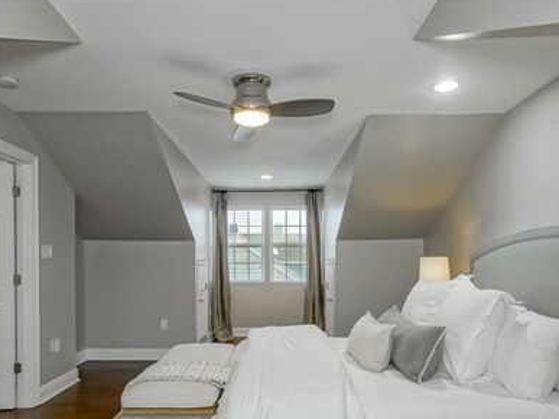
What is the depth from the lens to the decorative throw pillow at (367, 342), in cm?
238.9
